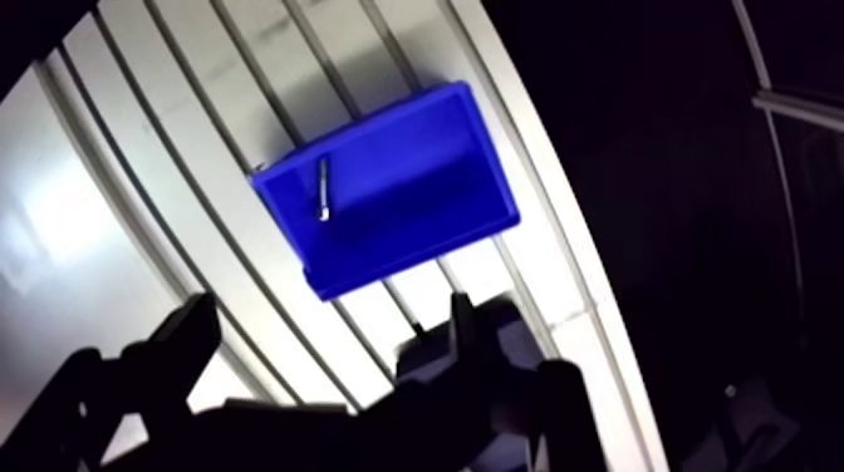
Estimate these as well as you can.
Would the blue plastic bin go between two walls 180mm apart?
yes
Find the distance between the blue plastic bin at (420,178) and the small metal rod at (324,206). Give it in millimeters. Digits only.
78
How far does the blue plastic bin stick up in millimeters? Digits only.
71
